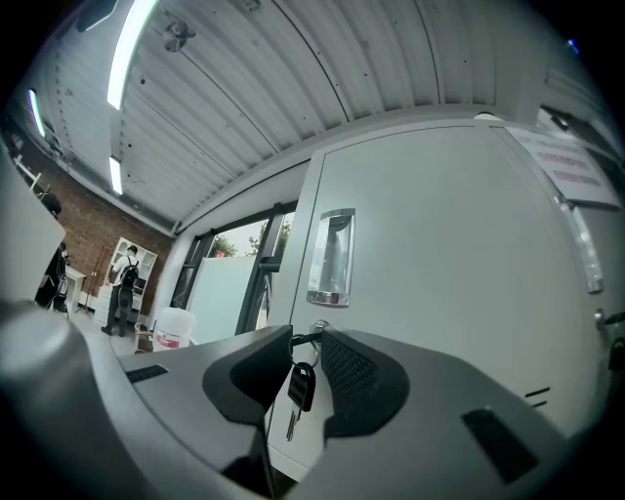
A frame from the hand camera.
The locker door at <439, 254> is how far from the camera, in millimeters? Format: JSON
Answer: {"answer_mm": 89}
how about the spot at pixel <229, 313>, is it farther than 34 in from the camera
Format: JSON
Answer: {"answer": true}
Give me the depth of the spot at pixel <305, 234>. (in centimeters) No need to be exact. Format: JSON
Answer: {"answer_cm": 17}
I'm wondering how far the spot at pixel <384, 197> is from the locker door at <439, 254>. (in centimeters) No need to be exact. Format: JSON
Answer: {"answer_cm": 8}
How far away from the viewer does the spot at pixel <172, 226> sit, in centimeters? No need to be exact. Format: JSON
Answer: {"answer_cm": 306}
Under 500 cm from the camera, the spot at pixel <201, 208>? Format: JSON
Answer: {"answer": true}
